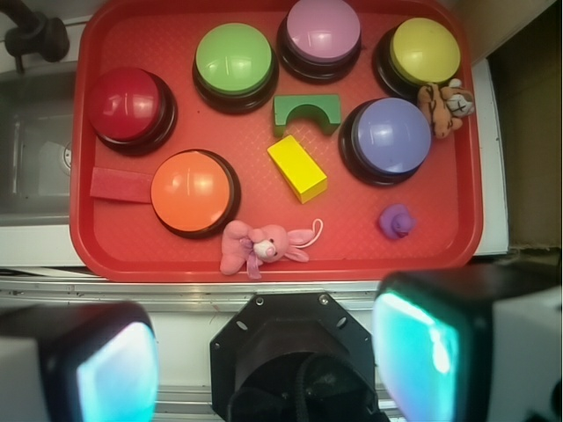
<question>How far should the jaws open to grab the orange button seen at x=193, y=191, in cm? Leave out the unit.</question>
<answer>7.9</answer>
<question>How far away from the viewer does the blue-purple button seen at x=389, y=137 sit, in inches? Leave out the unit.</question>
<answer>10.3</answer>
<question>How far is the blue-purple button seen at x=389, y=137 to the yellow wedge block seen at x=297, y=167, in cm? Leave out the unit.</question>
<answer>8.8</answer>
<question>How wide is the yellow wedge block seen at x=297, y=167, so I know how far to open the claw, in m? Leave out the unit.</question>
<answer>0.032</answer>
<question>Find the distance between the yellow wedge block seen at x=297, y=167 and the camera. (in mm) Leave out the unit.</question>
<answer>276</answer>
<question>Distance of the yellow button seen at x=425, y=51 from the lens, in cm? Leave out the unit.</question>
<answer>26.8</answer>
